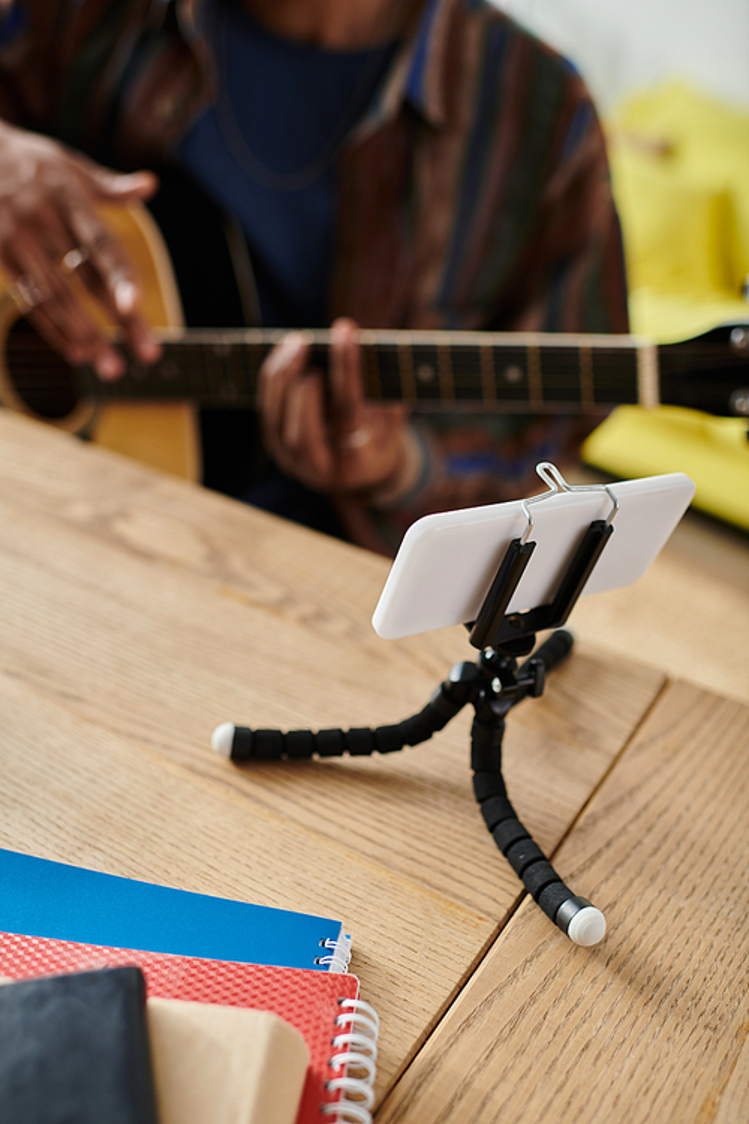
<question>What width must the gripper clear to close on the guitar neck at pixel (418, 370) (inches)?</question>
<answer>About 2.1 inches, judging by the image.</answer>
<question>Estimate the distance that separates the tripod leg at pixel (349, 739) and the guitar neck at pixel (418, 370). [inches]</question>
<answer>I get 16.9 inches.</answer>
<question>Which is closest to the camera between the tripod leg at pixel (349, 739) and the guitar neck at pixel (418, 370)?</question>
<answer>It looks like the tripod leg is nearer.</answer>
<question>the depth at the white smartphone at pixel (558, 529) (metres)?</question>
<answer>Roughly 0.410 metres.</answer>
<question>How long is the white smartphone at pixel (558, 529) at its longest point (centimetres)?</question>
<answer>12.8 centimetres or so.</answer>
